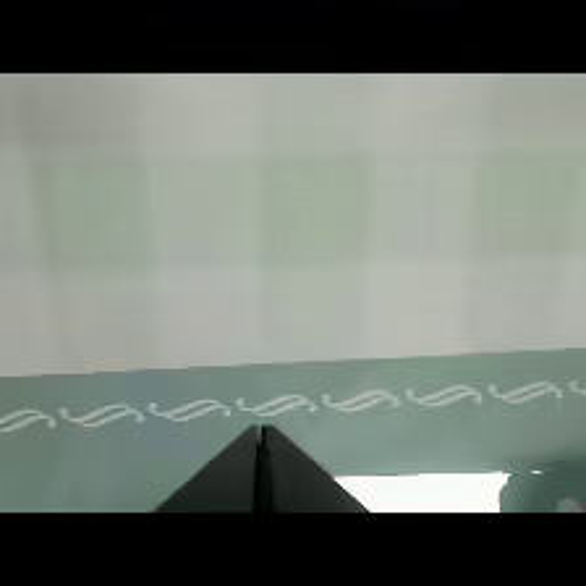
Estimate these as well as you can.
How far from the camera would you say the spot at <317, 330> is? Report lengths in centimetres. about 25.6 cm
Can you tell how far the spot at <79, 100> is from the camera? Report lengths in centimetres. about 21.4 cm
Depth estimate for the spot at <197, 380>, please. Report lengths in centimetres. about 25.8 cm
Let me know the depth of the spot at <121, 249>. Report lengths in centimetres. about 23.5 cm
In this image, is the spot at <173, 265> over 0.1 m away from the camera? yes
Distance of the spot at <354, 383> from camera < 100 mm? no
